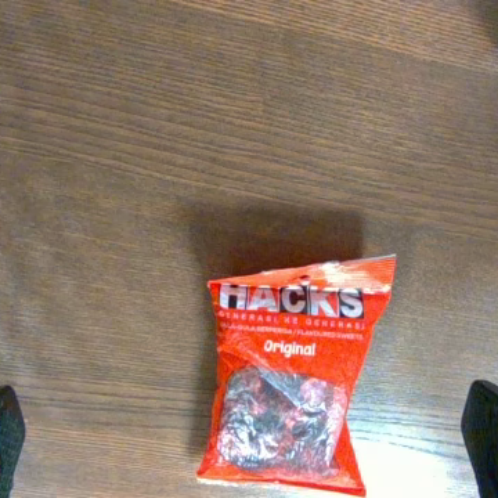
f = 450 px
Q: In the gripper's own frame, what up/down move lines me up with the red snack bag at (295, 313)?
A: down: 8.2 centimetres
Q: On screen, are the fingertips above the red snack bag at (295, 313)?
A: no
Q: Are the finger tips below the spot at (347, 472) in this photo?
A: no
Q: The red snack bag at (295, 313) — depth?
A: 27.2 centimetres
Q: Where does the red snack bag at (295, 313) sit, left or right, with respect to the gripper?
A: right
